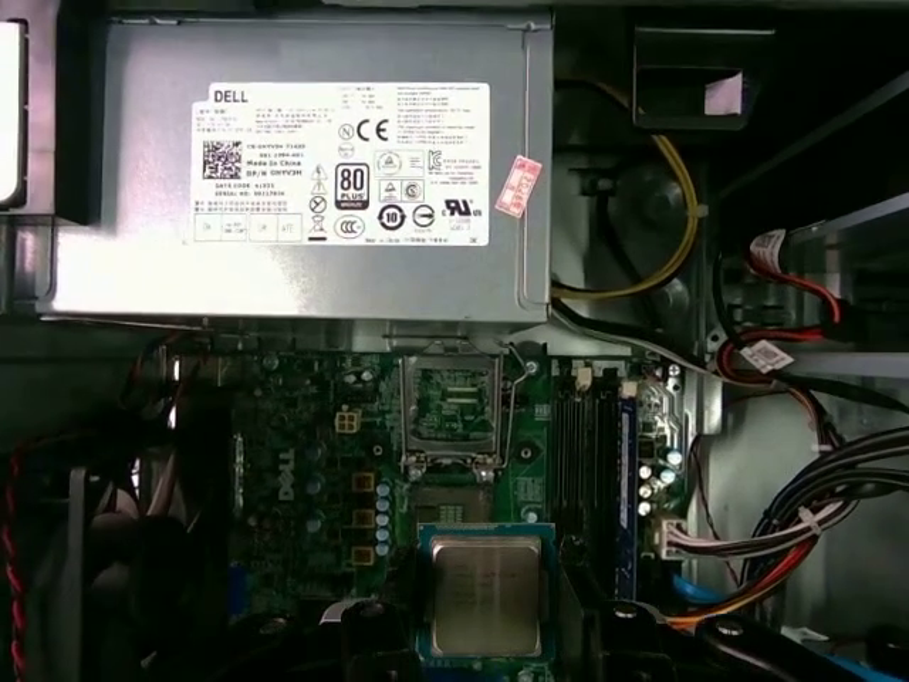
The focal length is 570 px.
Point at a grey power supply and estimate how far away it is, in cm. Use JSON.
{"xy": [307, 164], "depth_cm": 14.5}
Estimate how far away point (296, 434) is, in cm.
28.6
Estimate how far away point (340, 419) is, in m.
0.277
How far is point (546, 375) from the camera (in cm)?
28.6
